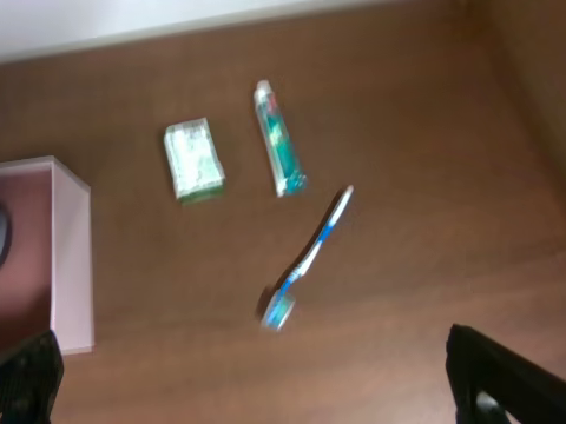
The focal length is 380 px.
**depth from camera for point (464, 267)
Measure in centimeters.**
It's roughly 47.2 cm from the lens.

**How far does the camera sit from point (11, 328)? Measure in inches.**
Maybe 15.7 in.

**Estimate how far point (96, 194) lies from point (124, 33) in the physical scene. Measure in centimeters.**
Looks like 24.7 cm.

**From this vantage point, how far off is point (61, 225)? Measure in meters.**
It's about 0.364 m away.

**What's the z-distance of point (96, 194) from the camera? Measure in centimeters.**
I'd say 46.1 cm.

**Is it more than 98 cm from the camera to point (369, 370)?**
Nope

